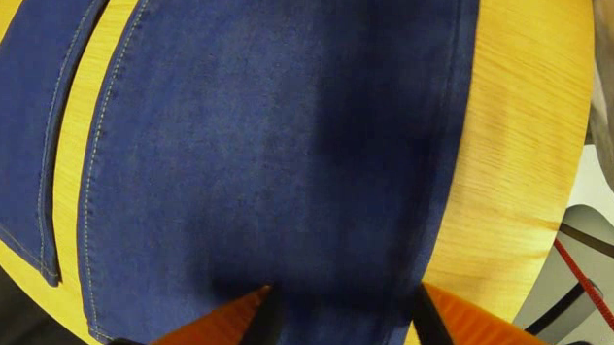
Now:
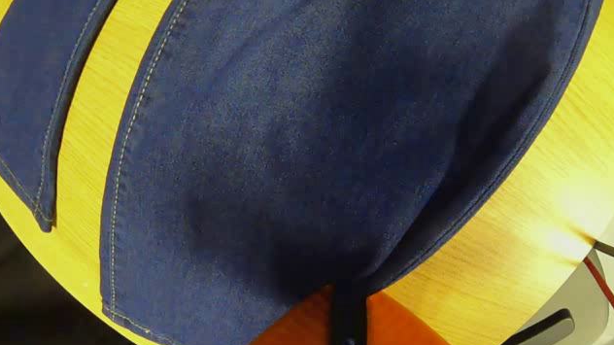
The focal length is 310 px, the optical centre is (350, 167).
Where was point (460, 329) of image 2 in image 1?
hidden
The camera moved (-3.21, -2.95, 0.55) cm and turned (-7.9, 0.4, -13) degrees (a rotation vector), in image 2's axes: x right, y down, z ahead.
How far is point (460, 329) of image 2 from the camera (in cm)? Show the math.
In image 1: hidden, so can't triangulate
Depth by eye ~ 16.4 cm
